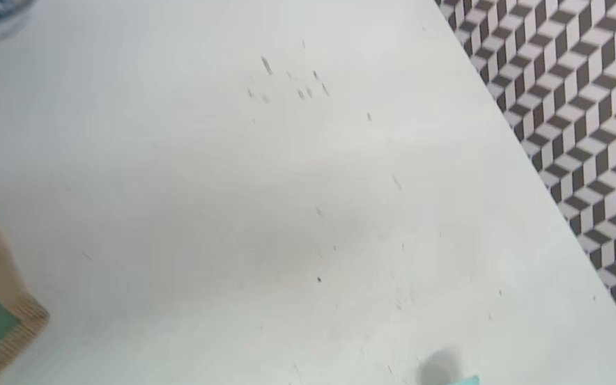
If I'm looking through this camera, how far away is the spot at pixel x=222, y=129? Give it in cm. Its depth is about 43.6 cm.
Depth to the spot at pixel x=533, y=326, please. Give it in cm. Looks like 47.7 cm.
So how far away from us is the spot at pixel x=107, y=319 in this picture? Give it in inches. 13.0 in or so.
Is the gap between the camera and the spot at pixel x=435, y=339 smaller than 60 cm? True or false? true
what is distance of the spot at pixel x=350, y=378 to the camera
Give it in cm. Depth: 37.5 cm.
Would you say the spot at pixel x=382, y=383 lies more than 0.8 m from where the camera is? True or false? false
